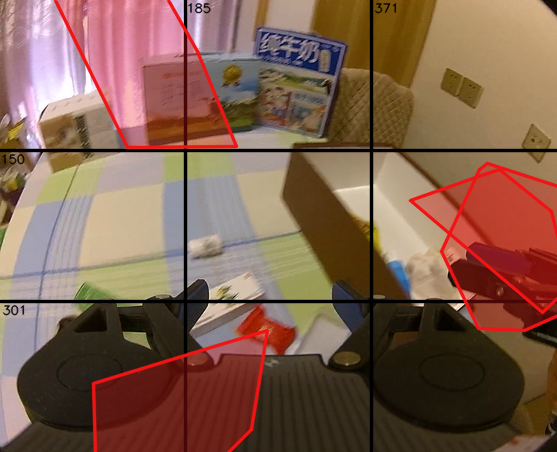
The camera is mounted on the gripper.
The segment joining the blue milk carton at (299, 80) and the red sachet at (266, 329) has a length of 0.578 m.
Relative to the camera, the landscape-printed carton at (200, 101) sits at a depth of 0.531 m.
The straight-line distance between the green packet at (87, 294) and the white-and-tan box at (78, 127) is 0.390 m.
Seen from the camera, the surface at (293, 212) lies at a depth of 0.448 m.
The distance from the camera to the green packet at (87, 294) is 0.234 m.
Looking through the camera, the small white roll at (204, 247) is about 0.359 m away.
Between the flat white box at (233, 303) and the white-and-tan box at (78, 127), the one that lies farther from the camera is the white-and-tan box.
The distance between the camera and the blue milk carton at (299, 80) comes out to 0.589 m.
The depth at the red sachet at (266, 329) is 0.283 m.
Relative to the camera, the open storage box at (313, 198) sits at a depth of 0.377 m.
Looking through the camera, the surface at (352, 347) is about 0.065 m away.
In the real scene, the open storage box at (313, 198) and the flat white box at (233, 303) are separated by 0.187 m, point to point.
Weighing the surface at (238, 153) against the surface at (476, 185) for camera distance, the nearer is the surface at (238, 153).
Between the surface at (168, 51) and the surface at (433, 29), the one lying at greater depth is the surface at (168, 51).
